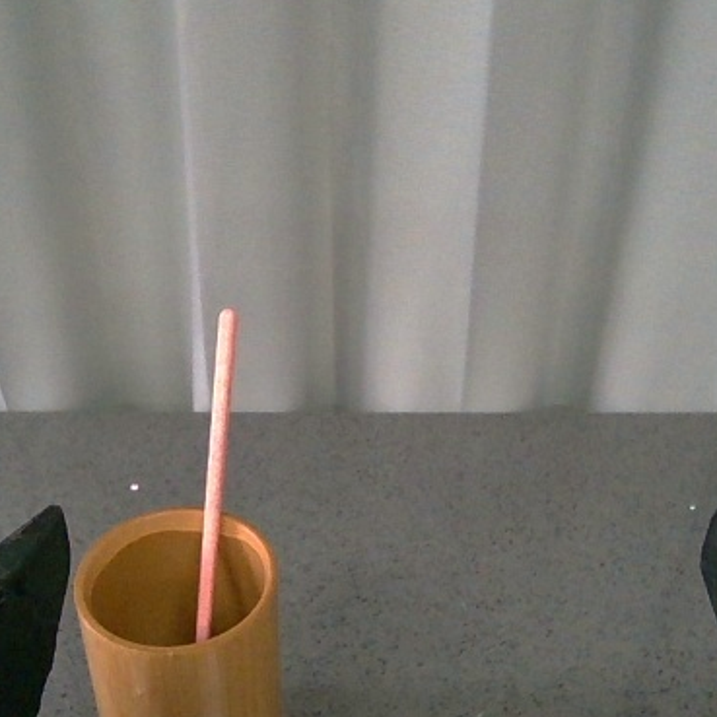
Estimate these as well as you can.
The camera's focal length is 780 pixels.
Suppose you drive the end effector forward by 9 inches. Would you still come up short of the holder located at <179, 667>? No
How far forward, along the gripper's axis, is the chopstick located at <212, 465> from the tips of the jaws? Roughly 18.0 centimetres.
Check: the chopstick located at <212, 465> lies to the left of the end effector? Yes
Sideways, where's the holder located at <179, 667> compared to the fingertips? Maybe 5.4 centimetres left.
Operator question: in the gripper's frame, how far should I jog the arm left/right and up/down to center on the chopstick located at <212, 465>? It's 4.7 centimetres left and 13.1 centimetres down in the gripper's frame.
